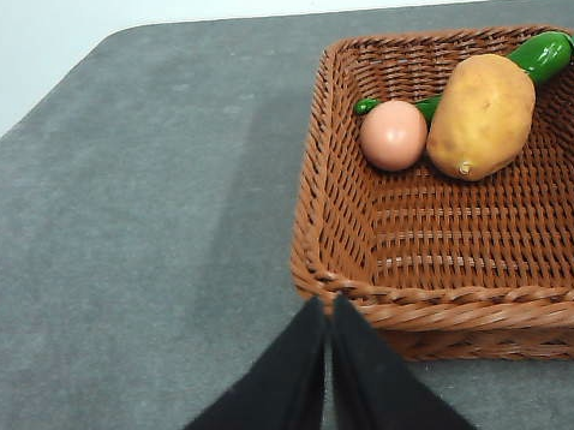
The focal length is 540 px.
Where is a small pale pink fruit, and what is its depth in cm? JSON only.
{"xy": [394, 136], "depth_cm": 33.5}
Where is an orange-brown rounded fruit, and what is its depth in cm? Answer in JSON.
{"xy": [482, 115], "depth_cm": 30.8}
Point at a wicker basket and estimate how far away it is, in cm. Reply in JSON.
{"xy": [344, 252], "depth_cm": 26.2}
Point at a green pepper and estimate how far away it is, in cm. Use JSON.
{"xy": [543, 52], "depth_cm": 37.9}
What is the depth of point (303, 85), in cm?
51.8
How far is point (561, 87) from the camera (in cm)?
39.5
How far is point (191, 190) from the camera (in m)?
0.379
